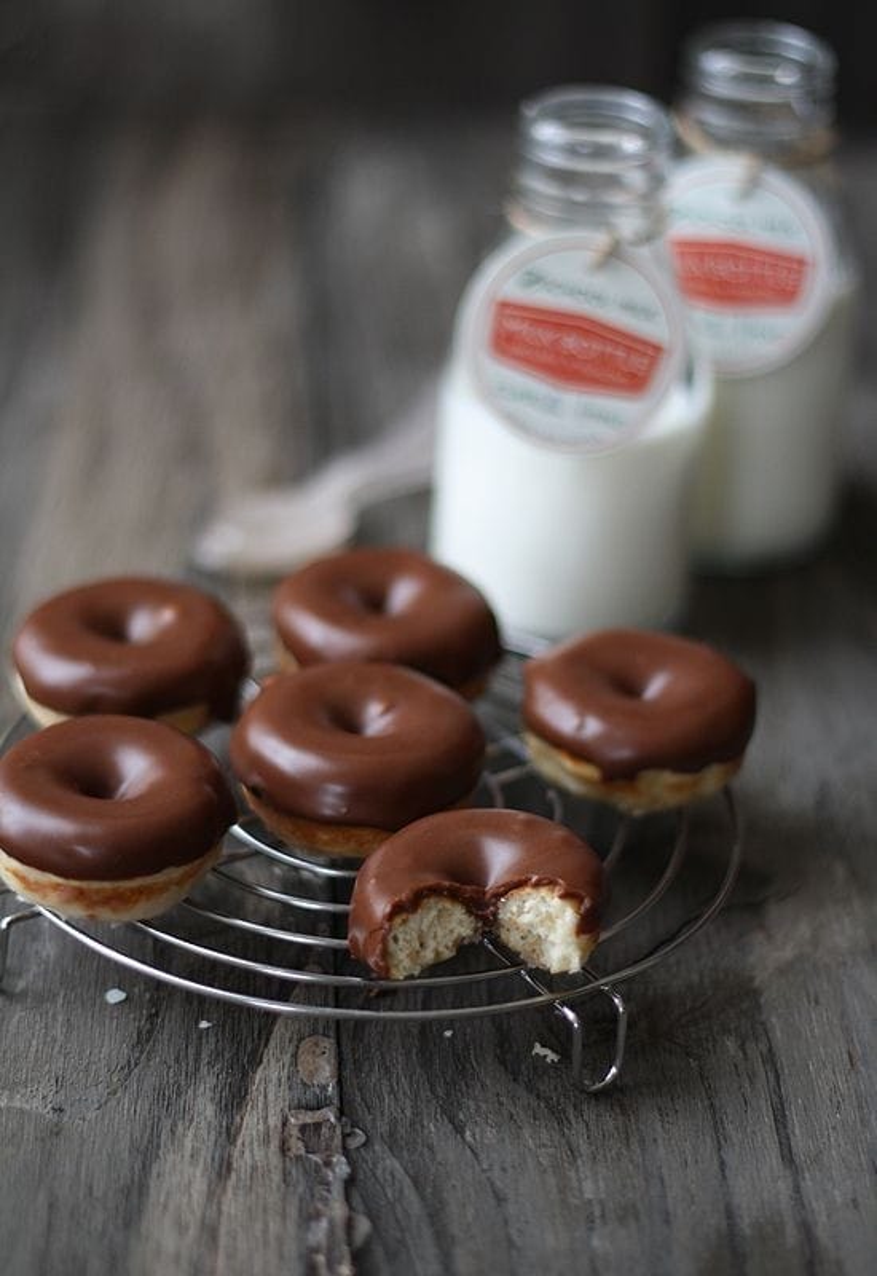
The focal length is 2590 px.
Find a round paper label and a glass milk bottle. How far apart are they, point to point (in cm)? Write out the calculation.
Round paper label: pixel (576, 342), depth ≈ 65.4 cm
Glass milk bottle: pixel (574, 383), depth ≈ 65.5 cm
Offset in the image plane ≈ 1.0 cm
Depth offset = 65.5 - 65.4 = 0.1 cm
Straight-line distance = √(offset in the image plane² + depth offset²) = √(1.0² + 0.1²) = 1.0 cm
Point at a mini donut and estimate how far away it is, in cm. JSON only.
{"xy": [354, 753], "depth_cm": 55.3}
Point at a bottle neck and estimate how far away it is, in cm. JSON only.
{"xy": [590, 163], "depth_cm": 64.6}
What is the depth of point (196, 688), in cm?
59.2
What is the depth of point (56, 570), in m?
0.717
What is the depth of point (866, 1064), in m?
0.551
